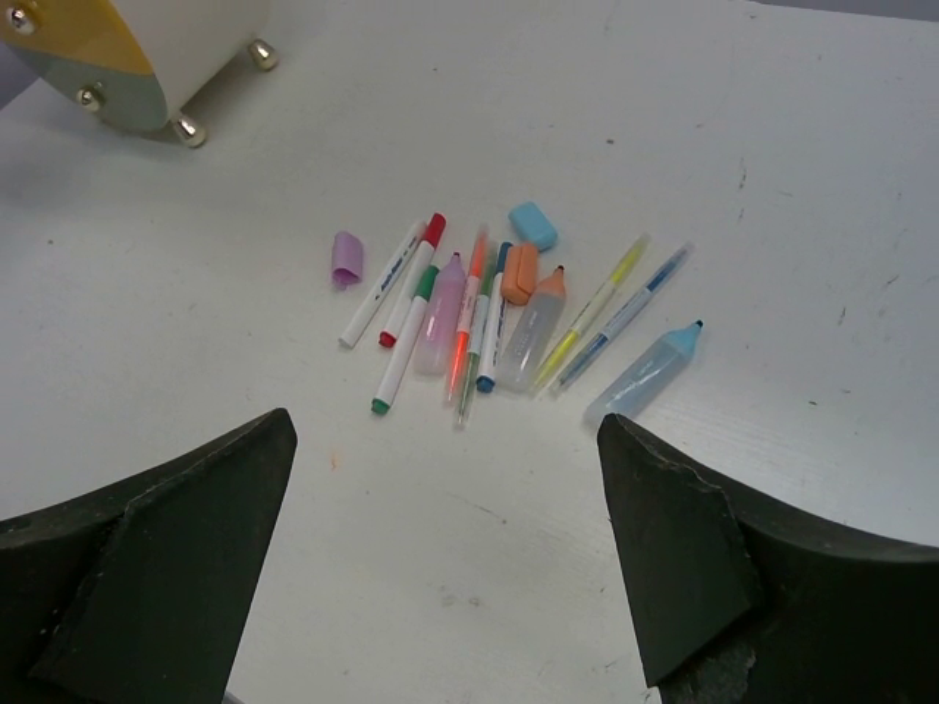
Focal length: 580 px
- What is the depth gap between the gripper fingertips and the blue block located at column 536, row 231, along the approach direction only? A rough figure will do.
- About 26 cm
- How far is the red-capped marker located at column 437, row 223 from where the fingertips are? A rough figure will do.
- About 34 cm
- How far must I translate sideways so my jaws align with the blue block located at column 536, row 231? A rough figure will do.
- 5 cm to the right
